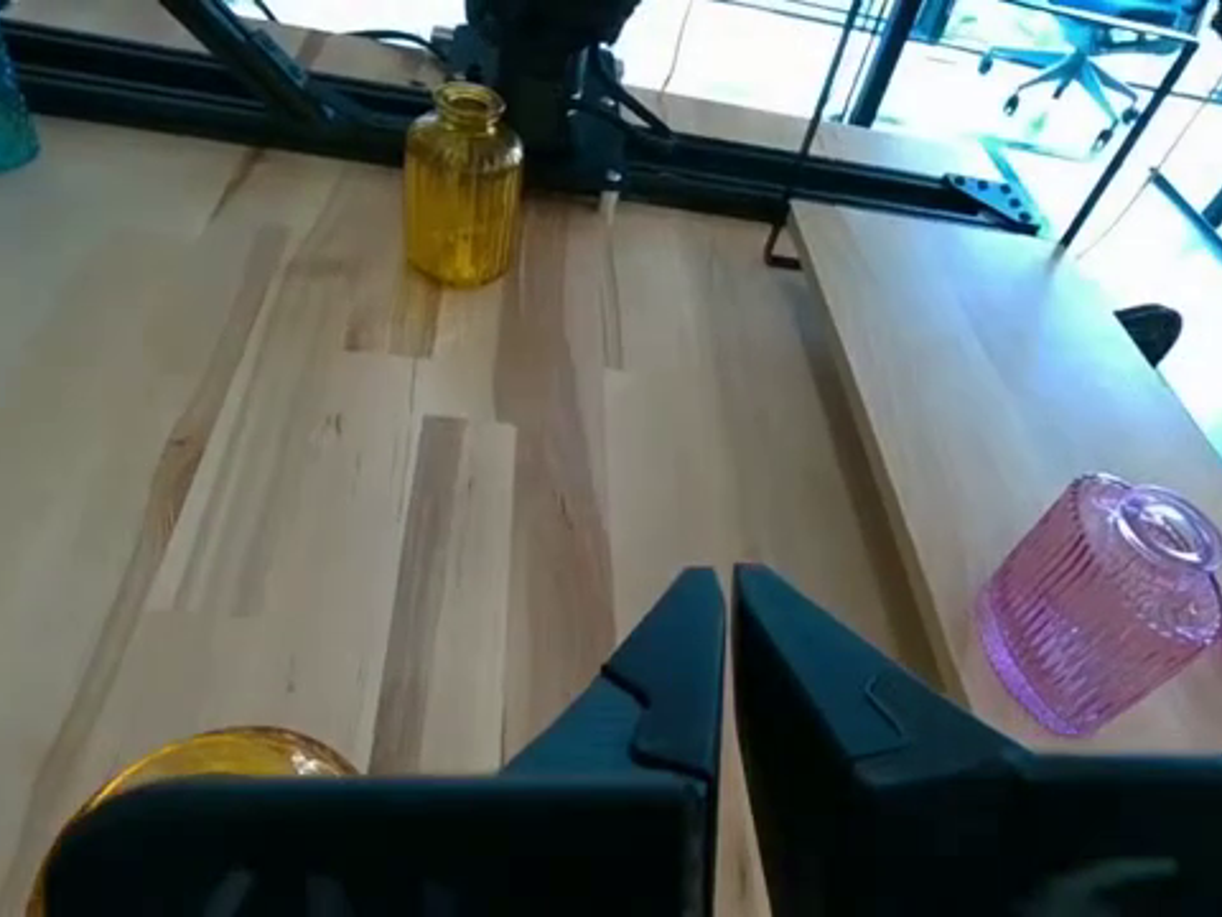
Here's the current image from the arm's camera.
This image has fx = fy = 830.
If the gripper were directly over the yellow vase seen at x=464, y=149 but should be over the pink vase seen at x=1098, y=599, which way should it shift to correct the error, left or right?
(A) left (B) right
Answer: (B)
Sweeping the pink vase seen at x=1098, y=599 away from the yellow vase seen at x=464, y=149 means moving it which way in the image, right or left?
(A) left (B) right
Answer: (B)
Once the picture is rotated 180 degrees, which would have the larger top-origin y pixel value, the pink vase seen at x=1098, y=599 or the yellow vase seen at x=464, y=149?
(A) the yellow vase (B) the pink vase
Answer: (A)
